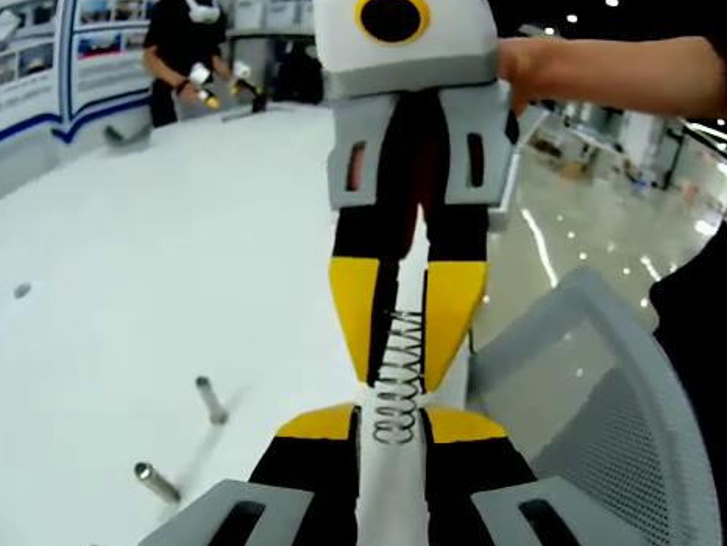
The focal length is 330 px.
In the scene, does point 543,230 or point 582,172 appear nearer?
point 543,230

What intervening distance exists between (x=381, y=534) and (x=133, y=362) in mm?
278

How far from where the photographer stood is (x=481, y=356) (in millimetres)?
337

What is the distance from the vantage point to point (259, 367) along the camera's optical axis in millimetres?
304

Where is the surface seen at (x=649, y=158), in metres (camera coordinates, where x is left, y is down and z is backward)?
(-4.932, -1.901, -3.859)

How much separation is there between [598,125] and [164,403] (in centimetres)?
672.2

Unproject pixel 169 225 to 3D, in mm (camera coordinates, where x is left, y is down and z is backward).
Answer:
(328, -74, -484)

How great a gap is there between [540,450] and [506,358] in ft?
0.36

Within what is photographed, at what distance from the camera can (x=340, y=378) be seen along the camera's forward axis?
0.31 meters

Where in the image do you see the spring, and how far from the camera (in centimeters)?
(400, 378), 11.6 centimeters

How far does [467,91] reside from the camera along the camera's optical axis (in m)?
0.12

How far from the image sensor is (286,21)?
193.3 centimetres

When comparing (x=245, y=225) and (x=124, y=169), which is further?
(x=124, y=169)

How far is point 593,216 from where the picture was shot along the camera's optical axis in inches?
125.63

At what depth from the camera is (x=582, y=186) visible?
4.11m

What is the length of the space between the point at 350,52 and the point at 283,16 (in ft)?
8.71

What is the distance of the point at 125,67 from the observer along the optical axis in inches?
59.89

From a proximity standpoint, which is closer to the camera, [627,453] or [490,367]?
[627,453]
